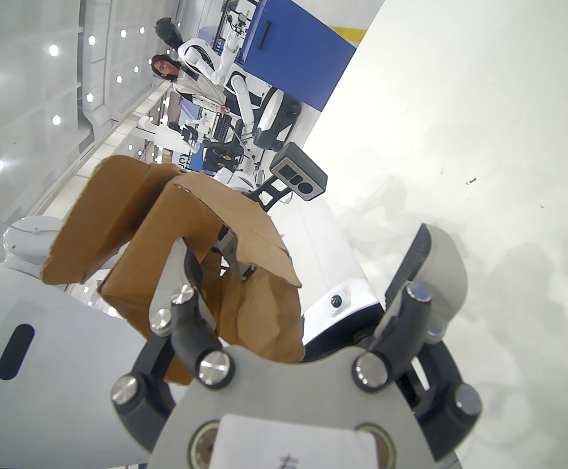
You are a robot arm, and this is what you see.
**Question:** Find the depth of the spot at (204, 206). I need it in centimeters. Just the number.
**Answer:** 13.7

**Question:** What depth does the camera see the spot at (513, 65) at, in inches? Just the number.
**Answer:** 9.5

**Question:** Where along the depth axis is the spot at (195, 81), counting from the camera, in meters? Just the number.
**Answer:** 2.077

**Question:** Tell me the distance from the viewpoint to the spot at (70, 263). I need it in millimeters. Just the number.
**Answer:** 105

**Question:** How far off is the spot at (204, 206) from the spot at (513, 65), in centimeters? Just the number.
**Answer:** 39.1

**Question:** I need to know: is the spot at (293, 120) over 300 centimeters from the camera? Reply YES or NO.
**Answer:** NO

